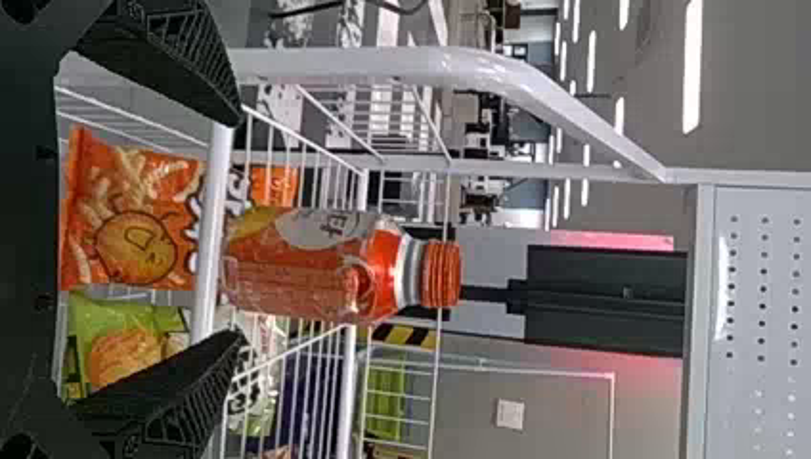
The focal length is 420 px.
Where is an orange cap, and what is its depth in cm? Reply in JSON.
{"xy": [442, 253], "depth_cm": 22.5}
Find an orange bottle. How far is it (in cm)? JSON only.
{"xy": [322, 264], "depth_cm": 21.6}
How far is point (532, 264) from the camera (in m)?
1.41
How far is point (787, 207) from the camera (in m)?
0.38
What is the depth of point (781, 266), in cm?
37.6
